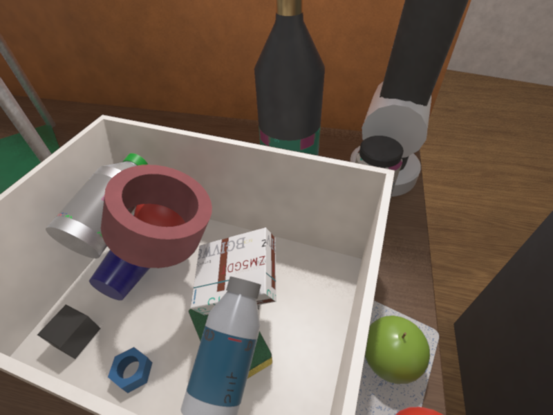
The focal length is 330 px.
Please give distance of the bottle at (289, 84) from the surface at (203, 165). About 16.4 centimetres
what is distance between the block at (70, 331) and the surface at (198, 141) About 27.2 centimetres
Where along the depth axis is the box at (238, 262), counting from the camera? About 33.8 centimetres
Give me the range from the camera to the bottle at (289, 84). About 37.6 centimetres
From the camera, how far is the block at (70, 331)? About 38.1 centimetres
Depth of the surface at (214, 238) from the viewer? About 51.8 centimetres
